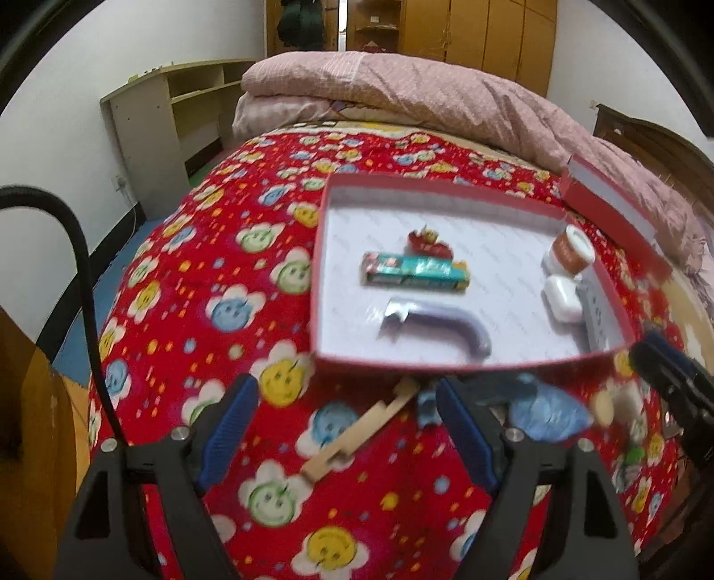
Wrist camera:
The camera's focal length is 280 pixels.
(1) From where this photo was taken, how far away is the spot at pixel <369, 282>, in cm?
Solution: 19 cm
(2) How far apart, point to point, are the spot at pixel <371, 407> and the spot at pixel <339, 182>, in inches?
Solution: 7 in
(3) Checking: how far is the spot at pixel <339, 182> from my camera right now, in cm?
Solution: 23 cm
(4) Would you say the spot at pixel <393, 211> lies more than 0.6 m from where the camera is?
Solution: no
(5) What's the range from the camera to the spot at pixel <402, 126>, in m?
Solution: 0.57 m
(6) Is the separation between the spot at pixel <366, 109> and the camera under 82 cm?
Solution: yes
